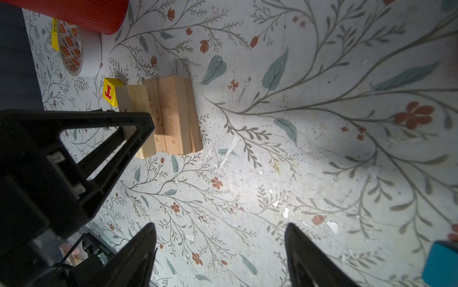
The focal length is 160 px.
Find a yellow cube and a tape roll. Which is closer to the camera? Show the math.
Yellow cube: at (110, 82), depth ~ 22.6 cm
Tape roll: at (74, 54), depth ~ 28.7 cm
Comparison: 22.6 < 28.7
Answer: yellow cube
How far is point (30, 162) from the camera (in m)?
0.077
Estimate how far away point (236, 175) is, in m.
0.171
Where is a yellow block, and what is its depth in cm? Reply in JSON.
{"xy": [54, 44], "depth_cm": 28.1}
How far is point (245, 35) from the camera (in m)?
0.141
